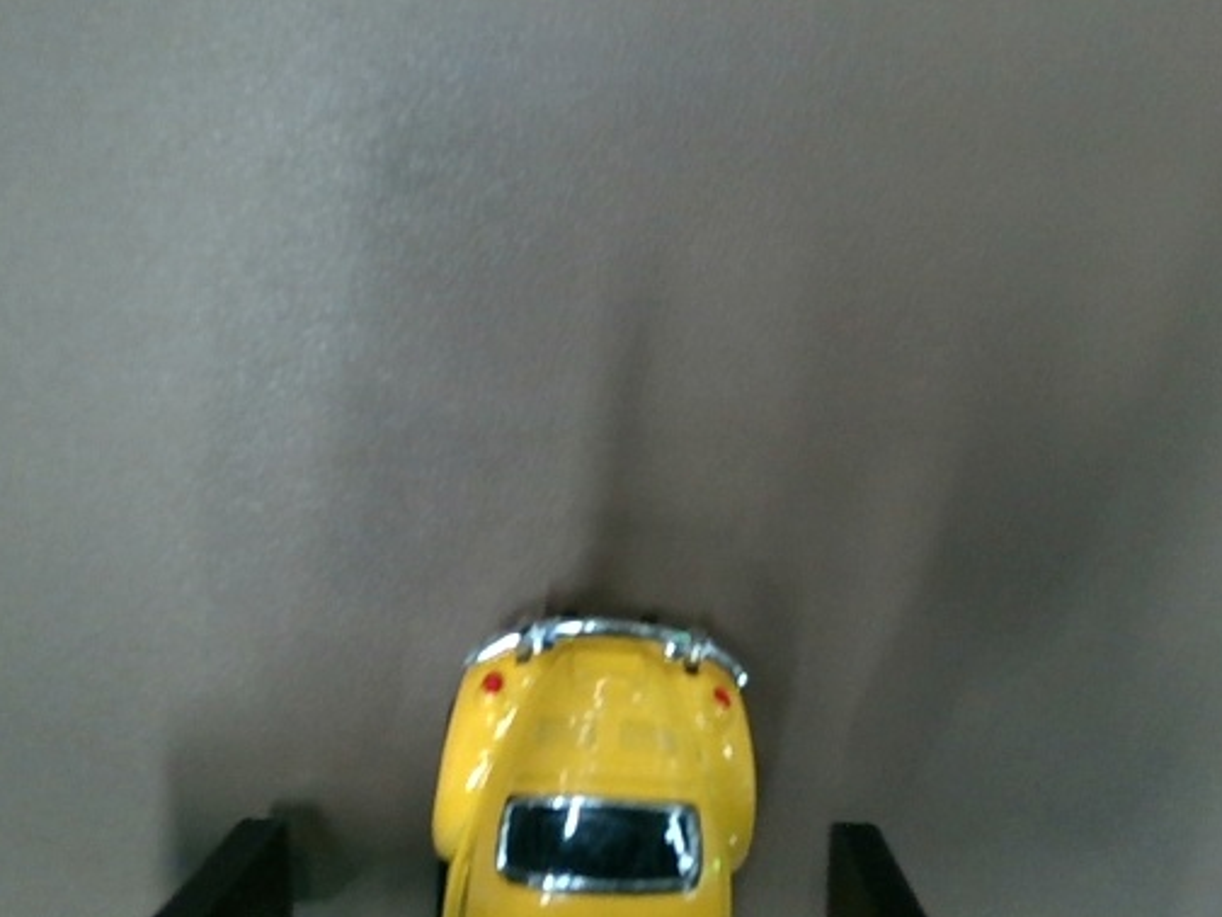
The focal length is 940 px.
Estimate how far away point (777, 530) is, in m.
0.145
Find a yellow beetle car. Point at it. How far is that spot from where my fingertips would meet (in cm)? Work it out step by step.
Where the fingertips would meet: at (561, 844), depth ≈ 16.4 cm
Yellow beetle car: at (595, 855), depth ≈ 12.1 cm
Forward = object depth - fingertip depth = 12.1 - 16.4 = -4.3 cm
Right of the fingertips ≈ 0.7 cm
Down from the fingertips ≈ -1.5 cm
Straight-line distance = sqrt(forward^2 + right^2 + down^2) = sqrt((-4.3)^2 + 0.7^2 + (-1.5)^2) = 4.6 cm
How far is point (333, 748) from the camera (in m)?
0.147
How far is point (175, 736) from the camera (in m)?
0.145
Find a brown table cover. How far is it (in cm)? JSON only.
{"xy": [617, 260], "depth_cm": 13.5}
